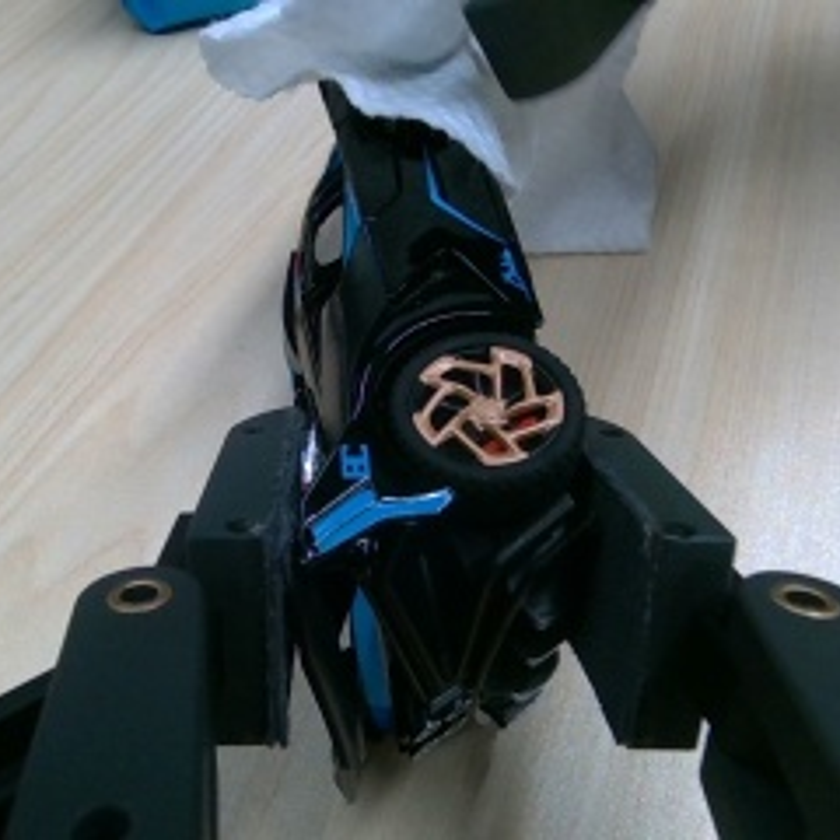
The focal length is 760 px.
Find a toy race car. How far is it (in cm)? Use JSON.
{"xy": [442, 404], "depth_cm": 7.7}
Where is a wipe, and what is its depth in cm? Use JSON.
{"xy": [596, 173], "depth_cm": 21.3}
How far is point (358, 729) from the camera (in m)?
0.088
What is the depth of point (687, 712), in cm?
7.5
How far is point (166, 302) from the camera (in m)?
0.199
